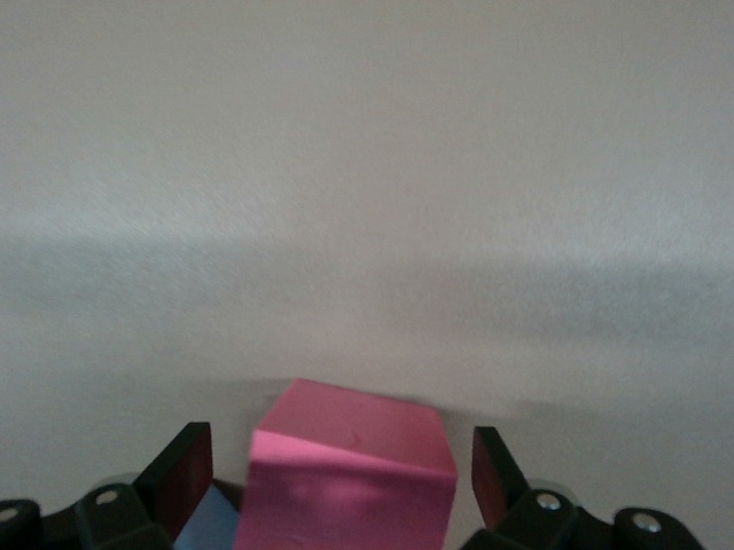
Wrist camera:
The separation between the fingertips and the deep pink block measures 4 centimeters.
